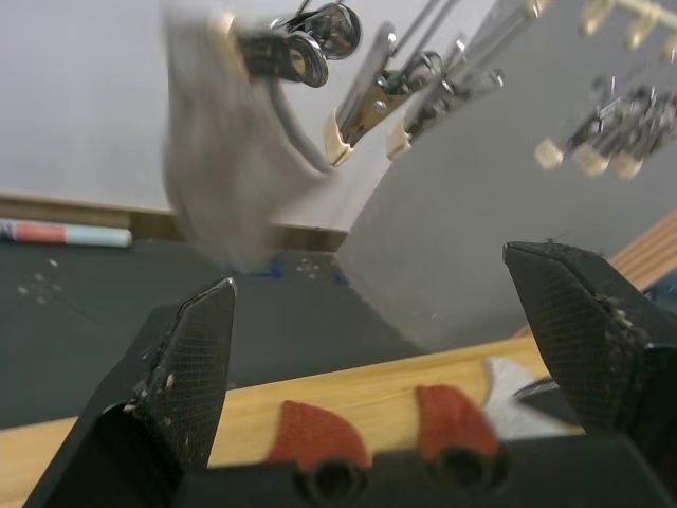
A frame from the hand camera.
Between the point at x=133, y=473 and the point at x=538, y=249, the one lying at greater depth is the point at x=538, y=249.
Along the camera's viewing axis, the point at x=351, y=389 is 341 millimeters out.
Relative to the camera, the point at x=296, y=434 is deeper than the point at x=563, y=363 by 200 millimeters.
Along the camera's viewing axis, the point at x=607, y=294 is 70 millimeters out.
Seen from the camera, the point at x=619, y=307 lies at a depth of 67 millimeters.
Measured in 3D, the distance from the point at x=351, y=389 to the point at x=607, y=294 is 295 millimeters.
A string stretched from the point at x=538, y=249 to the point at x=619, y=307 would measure 27 millimeters.
